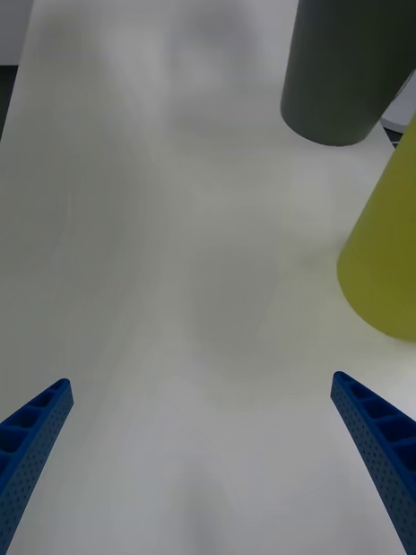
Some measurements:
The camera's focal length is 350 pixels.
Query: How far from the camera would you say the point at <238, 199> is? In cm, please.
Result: 49.3
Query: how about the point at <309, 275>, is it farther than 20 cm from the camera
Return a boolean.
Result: True
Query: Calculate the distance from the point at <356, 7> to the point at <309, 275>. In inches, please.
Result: 12.1
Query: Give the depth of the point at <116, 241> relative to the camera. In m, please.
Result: 0.431
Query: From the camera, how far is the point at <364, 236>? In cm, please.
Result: 37.0
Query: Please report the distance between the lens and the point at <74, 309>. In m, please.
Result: 0.379
